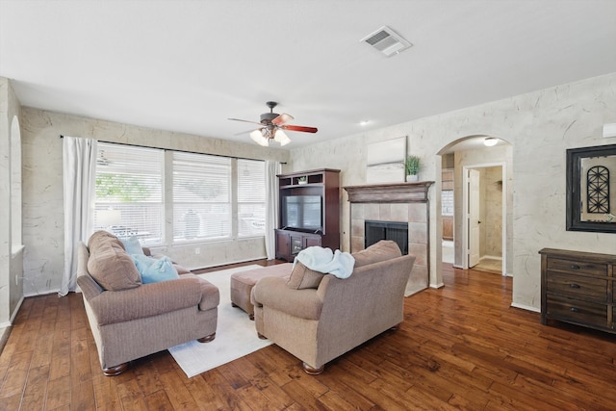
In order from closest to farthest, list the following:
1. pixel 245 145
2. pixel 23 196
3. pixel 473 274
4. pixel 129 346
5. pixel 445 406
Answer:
pixel 445 406, pixel 129 346, pixel 23 196, pixel 473 274, pixel 245 145

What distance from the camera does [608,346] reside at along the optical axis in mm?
2658

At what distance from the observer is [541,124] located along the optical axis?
3.43 metres

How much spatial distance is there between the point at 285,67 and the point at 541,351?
361 cm

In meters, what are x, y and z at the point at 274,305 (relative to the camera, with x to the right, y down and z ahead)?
(-0.29, 0.87, 2.46)

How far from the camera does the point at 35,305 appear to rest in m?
3.71

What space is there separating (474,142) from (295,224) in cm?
401

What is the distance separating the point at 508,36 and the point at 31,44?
4009 millimetres

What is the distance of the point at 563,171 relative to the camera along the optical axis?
3.28m

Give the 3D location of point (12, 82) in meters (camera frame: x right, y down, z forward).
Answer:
(-3.33, -1.39, 3.18)

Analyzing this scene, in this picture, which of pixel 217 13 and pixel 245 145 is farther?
pixel 245 145

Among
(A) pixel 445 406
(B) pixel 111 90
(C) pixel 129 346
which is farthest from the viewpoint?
(B) pixel 111 90

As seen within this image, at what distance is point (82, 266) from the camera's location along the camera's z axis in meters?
2.54

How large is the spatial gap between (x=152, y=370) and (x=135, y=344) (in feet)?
0.84

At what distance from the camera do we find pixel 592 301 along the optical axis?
2.87m

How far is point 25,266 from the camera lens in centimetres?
403

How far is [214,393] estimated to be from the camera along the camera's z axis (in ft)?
6.66

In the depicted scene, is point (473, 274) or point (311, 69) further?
point (473, 274)

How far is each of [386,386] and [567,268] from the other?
2.46 metres

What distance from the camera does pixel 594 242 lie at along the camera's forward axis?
308 cm

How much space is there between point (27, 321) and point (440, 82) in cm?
542

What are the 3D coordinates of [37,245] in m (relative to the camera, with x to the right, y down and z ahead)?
(-3.95, 0.59, 4.11)

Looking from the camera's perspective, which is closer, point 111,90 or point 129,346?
point 129,346
